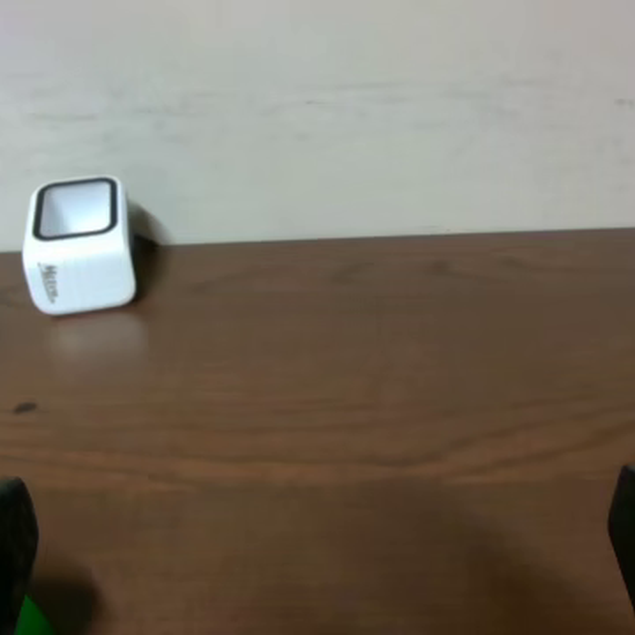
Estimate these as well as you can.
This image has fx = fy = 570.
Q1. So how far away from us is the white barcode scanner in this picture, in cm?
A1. 48.1 cm

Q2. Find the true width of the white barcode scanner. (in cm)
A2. 8.6 cm

